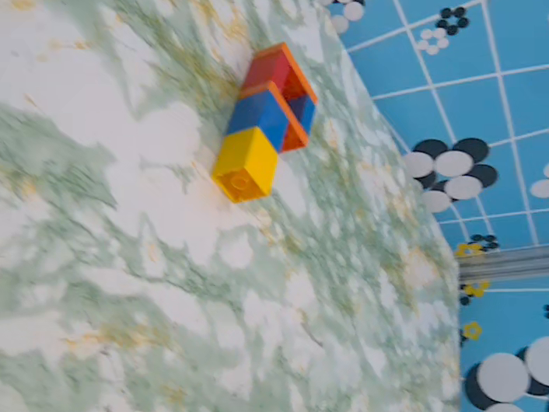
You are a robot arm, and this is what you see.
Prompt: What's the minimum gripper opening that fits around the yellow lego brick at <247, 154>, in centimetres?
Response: Something like 5.2 cm.

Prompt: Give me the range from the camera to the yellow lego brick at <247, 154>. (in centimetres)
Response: Estimated at 37.6 cm.

